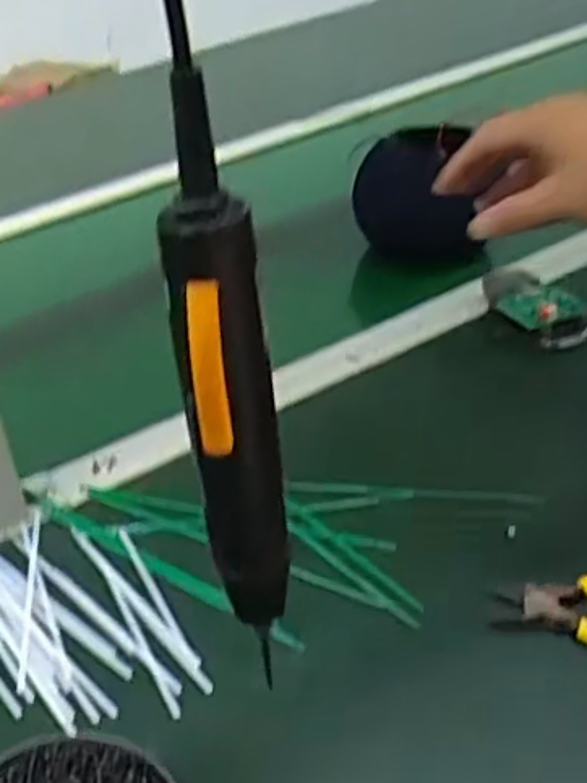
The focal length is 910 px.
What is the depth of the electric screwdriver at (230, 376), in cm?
33.0
